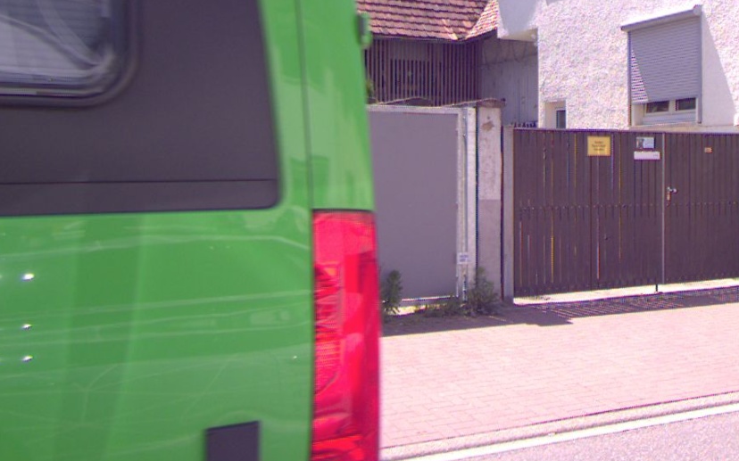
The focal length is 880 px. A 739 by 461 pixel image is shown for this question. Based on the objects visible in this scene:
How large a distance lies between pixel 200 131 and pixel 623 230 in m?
8.23

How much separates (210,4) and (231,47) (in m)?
0.10

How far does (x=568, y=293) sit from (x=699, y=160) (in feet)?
7.73

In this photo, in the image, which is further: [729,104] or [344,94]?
[729,104]

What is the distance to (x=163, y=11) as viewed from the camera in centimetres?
194

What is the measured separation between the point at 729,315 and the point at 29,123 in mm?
7415

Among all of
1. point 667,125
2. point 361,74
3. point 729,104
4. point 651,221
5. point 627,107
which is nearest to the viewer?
point 361,74

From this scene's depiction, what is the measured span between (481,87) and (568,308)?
665 centimetres

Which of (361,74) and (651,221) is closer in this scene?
(361,74)

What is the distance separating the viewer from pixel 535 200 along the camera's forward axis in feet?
6.93

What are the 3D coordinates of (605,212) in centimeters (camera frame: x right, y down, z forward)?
(262, -18, 950)

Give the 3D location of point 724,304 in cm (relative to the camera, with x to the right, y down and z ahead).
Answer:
(358, 74, 852)

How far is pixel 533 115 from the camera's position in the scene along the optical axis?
2156mm

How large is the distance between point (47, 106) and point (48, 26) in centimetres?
18

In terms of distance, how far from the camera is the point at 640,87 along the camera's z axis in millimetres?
12089

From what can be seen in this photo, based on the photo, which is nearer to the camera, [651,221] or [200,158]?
[200,158]

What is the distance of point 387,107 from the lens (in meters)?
2.03

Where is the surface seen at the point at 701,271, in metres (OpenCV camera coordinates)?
(3.94, 0.49, 10.00)

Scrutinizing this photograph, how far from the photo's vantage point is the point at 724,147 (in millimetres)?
10027

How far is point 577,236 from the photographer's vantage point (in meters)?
9.31

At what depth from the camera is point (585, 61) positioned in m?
13.4

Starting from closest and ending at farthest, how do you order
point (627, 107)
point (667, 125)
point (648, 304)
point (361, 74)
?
point (361, 74) → point (648, 304) → point (667, 125) → point (627, 107)

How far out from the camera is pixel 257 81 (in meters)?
2.01
